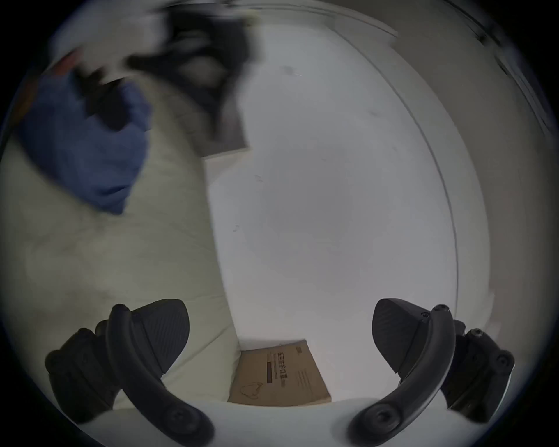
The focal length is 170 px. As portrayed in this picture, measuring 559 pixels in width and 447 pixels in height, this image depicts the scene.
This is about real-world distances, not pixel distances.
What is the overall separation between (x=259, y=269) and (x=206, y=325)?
1.782 ft

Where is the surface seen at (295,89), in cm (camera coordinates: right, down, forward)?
(17.0, -140.7, 135.5)

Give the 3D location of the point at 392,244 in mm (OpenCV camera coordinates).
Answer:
(970, 181, 1203)

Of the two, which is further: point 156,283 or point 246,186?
point 246,186

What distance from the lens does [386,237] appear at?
1.209m

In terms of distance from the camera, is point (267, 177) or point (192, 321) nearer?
point (192, 321)

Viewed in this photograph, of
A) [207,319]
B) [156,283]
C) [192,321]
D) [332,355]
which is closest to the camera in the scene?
[156,283]

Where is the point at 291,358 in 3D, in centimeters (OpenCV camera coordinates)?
(7.6, 88.7, 84.9)

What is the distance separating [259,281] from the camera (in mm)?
1088

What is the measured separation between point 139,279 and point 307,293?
103.6cm

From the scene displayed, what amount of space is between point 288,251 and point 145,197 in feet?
3.046

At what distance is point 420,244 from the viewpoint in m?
1.219

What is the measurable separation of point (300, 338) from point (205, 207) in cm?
114.3

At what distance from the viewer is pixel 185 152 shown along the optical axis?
0.675 meters

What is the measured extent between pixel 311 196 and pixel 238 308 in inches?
38.25

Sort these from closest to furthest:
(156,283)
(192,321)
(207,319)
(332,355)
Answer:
(156,283), (192,321), (207,319), (332,355)

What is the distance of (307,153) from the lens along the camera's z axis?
1252 millimetres

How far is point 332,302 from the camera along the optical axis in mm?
1103

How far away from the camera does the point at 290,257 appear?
113.0 cm

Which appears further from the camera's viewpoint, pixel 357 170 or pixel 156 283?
pixel 357 170

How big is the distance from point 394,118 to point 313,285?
82.02 inches

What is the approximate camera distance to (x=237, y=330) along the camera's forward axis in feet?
3.351

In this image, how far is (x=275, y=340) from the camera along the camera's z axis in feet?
3.388
